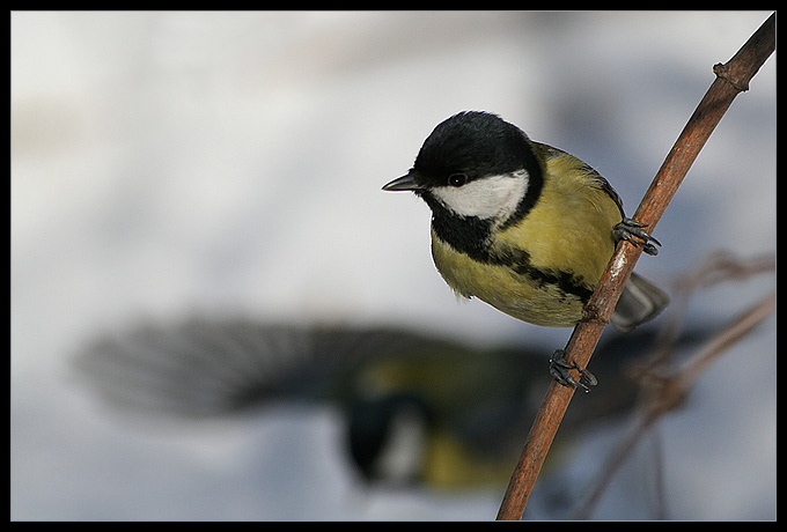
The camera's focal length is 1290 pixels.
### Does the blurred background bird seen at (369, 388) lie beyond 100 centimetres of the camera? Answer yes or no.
No

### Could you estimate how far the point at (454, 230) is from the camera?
I'd say 22.8 centimetres.

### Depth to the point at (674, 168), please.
Depth: 19.7 centimetres.

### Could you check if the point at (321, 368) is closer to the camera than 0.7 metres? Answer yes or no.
Yes

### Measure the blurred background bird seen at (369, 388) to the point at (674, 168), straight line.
I get 21.7 centimetres.

